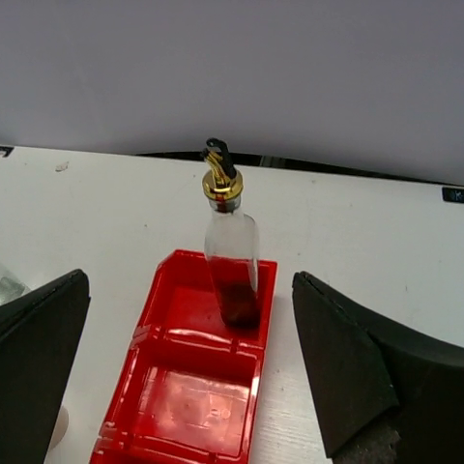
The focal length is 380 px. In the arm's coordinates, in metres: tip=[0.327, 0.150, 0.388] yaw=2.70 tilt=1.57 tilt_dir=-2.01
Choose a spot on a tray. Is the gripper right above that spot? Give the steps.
Tray: at (183, 405)
Spot straight below the gripper: (245, 437)
Offset right in the image ≈ -0.081 m
Offset up in the image ≈ 0.052 m
Image right, in the arm's axes = (cos(yaw), sin(yaw)) = (cos(2.70), sin(2.70)) = (-0.904, 0.427)
Image up, in the arm's axes = (-sin(yaw), cos(yaw)) = (-0.427, -0.904)
Move = offset right × image right + offset up × image up = -0.081 × (-0.904, 0.427) + 0.052 × (-0.427, -0.904) = (0.051, -0.082) m
Goal = tip + move = (0.327, 0.150) + (0.051, -0.082) = (0.378, 0.068) m
Length of the move = √(0.051² + (-0.082)²) = 0.097 m
Lined up (within 0.02 m)? 0.097 ≥ 0.02, so no
